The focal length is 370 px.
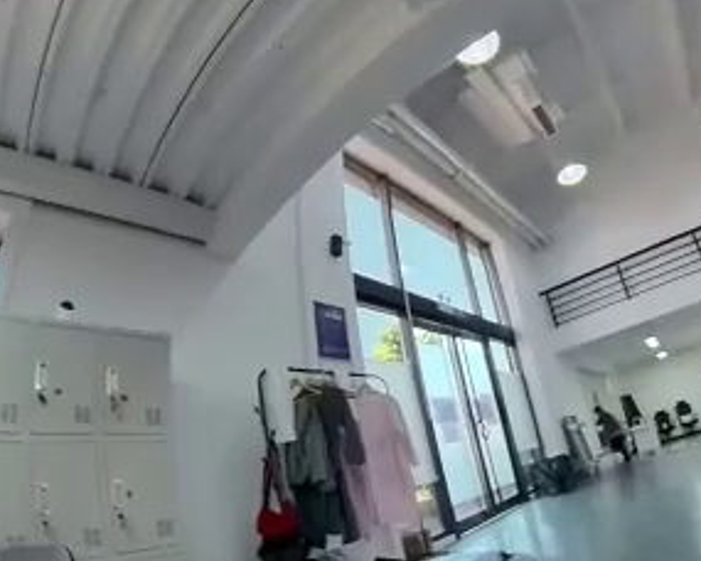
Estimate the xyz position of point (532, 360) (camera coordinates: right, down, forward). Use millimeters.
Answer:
(2826, 1212, 5317)

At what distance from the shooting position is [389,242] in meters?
4.690

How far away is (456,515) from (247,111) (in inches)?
149.79

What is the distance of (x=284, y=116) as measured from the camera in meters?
2.115

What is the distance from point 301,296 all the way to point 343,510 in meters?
1.602

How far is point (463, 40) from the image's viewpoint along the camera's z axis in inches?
59.02

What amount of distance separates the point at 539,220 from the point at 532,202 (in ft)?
1.253

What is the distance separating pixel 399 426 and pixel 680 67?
6.841m

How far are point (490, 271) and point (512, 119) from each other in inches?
101.88

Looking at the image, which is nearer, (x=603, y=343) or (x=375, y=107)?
(x=375, y=107)

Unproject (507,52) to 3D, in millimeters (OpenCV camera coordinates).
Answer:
(1753, -3082, 4432)

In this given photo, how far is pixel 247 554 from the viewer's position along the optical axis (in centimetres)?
178.8

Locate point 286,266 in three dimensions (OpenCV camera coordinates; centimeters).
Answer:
(-48.7, -10.7, 306.3)

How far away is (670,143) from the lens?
5.070 metres

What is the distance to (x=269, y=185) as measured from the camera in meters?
2.247

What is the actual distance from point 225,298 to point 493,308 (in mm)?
4542

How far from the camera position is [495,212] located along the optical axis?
6431mm

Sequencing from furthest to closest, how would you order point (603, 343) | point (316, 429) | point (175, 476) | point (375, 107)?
point (603, 343)
point (316, 429)
point (375, 107)
point (175, 476)

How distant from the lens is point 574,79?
4.930 meters

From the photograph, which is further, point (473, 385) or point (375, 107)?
point (473, 385)

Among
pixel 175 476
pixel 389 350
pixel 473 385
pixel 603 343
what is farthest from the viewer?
pixel 603 343

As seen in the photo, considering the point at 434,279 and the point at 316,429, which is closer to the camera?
the point at 316,429

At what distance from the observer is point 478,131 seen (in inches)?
218.23
